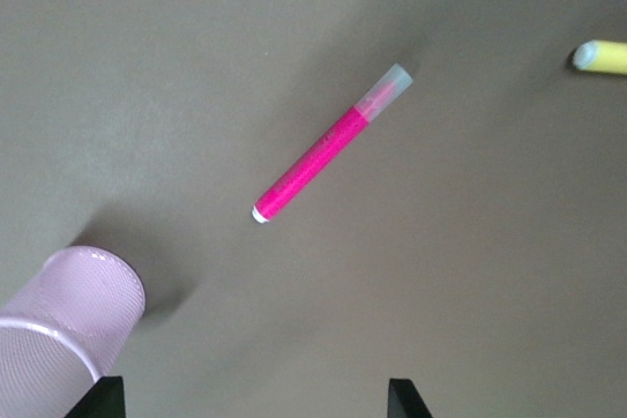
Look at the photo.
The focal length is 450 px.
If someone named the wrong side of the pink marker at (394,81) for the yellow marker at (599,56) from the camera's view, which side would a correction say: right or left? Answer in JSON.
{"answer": "right"}
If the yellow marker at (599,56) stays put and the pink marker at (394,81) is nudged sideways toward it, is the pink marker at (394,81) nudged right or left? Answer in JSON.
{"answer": "right"}
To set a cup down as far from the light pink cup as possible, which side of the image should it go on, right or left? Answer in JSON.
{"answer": "right"}
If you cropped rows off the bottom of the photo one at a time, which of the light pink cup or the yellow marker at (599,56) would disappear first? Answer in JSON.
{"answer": "the light pink cup"}
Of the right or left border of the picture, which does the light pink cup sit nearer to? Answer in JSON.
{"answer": "left"}
